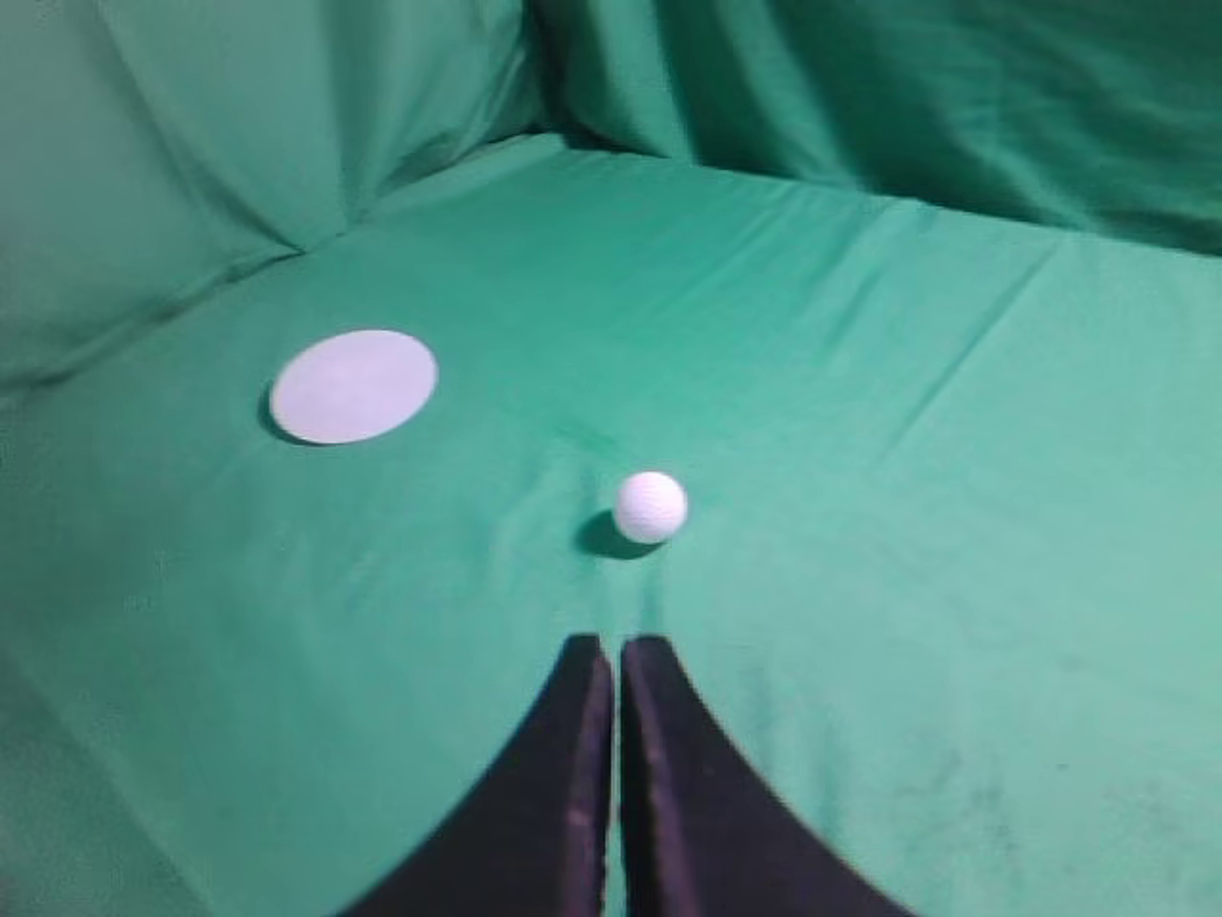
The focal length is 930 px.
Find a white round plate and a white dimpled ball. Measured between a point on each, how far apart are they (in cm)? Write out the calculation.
White round plate: pixel (358, 383), depth: about 69.5 cm
White dimpled ball: pixel (652, 507), depth: about 50.3 cm
Difference in the image plane: about 22.3 cm
Depth difference = 69.5 - 50.3 = 19.2 cm
Straight-line distance = sqrt(difference in the image plane^2 + depth difference^2) = sqrt(22.3^2 + 19.2^2) = 29.4 cm
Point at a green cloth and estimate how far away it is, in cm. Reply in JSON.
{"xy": [936, 591], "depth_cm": 47.0}
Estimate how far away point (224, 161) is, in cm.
80.1
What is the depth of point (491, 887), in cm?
6.5
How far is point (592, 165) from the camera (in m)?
0.948
